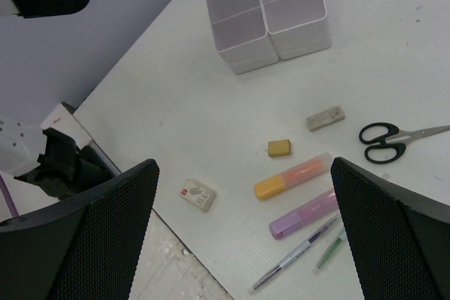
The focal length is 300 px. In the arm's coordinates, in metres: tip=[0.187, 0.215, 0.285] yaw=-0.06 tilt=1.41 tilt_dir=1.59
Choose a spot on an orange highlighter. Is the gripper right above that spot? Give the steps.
Orange highlighter: pixel (319, 164)
Going straight down, the gripper lands at: (334, 237)
Offset right in the picture ≈ -0.007 m
Offset up in the picture ≈ 0.095 m
Picture right, in the arm's axes = (cos(yaw), sin(yaw)) = (cos(-0.06), sin(-0.06)) = (0.998, -0.060)
Picture up, in the arm's axes = (-sin(yaw), cos(yaw)) = (0.060, 0.998)
Move = offset right × picture right + offset up × picture up = -0.007 × (0.998, -0.060) + 0.095 × (0.060, 0.998) = (-0.001, 0.095) m
Target = tip + move = (0.187, 0.215) + (-0.001, 0.095) = (0.186, 0.310) m
Distance to move = √((-0.001)² + 0.095²) = 0.095 m
Lined up (within 0.02 m)? 0.095 ≥ 0.02, so no
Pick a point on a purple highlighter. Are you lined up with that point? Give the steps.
Purple highlighter: pixel (322, 205)
Going straight down, the gripper lands at: (334, 237)
Offset right in the picture ≈ -0.008 m
Offset up in the picture ≈ 0.040 m
Picture right, in the arm's axes = (cos(yaw), sin(yaw)) = (cos(-0.06), sin(-0.06)) = (0.998, -0.060)
Picture up, in the arm's axes = (-sin(yaw), cos(yaw)) = (0.060, 0.998)
Move = offset right × picture right + offset up × picture up = -0.008 × (0.998, -0.060) + 0.040 × (0.060, 0.998) = (-0.006, 0.040) m
Target = tip + move = (0.187, 0.215) + (-0.006, 0.040) = (0.181, 0.255) m
Distance to move = √((-0.006)² + 0.040²) = 0.040 m
Lined up (within 0.02 m)? 0.040 ≥ 0.02, so no
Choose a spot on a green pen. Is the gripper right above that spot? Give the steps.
Green pen: pixel (320, 261)
Going straight down, the gripper lands at: (334, 237)
Offset right in the picture ≈ -0.020 m
Offset up in the picture ≈ -0.026 m
Picture right, in the arm's axes = (cos(yaw), sin(yaw)) = (cos(-0.06), sin(-0.06)) = (0.998, -0.060)
Picture up, in the arm's axes = (-sin(yaw), cos(yaw)) = (0.060, 0.998)
Move = offset right × picture right + offset up × picture up = -0.020 × (0.998, -0.060) + (-0.026) × (0.060, 0.998) = (-0.022, -0.025) m
Target = tip + move = (0.187, 0.215) + (-0.022, -0.025) = (0.165, 0.190) m
Distance to move = √((-0.022)² + (-0.025)²) = 0.033 m
Lined up (within 0.02 m)? 0.033 ≥ 0.02, so no
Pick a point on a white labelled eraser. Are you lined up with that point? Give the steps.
White labelled eraser: pixel (194, 192)
Going straight down, the gripper lands at: (334, 237)
Offset right in the picture ≈ -0.199 m
Offset up in the picture ≈ 0.075 m
Picture right, in the arm's axes = (cos(yaw), sin(yaw)) = (cos(-0.06), sin(-0.06)) = (0.998, -0.060)
Picture up, in the arm's axes = (-sin(yaw), cos(yaw)) = (0.060, 0.998)
Move = offset right × picture right + offset up × picture up = -0.199 × (0.998, -0.060) + 0.075 × (0.060, 0.998) = (-0.194, 0.087) m
Target = tip + move = (0.187, 0.215) + (-0.194, 0.087) = (-0.007, 0.302) m
Distance to move = √((-0.194)² + 0.087²) = 0.213 m
Lined up (within 0.02 m)? 0.213 ≥ 0.02, so no
